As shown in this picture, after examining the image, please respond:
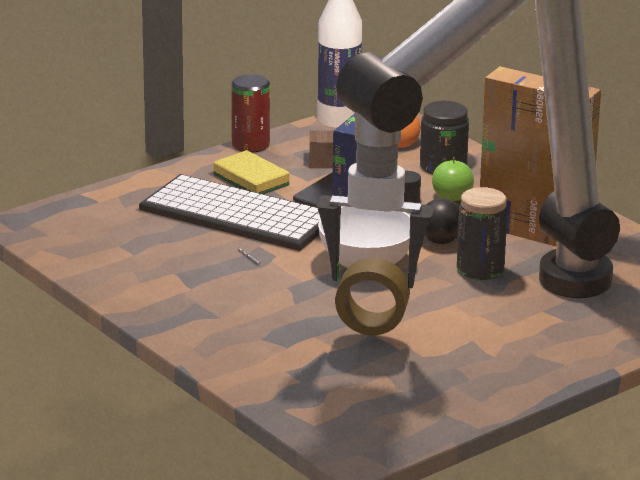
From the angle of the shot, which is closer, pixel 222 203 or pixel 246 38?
pixel 222 203

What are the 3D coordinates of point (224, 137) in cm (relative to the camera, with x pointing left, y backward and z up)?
(24.3, -594.6, 26.1)

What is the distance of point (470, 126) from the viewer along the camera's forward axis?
19.767 ft

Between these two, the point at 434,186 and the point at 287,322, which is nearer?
the point at 287,322

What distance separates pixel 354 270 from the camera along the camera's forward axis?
340.2 centimetres

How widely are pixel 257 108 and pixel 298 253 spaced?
0.391 metres

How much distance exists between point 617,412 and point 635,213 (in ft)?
3.047

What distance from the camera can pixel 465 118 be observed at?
3.930m

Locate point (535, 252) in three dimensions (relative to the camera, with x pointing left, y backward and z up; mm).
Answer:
(-342, -3712, -20)

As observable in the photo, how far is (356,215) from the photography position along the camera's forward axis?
12.188ft

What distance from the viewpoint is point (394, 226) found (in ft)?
12.152

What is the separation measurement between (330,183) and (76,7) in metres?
2.972

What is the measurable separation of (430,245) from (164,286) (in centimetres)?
44.1

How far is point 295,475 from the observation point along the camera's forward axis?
14.905ft

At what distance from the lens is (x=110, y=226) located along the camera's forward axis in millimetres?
3775

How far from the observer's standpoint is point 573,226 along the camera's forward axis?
352.4 cm

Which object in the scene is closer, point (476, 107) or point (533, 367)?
point (533, 367)
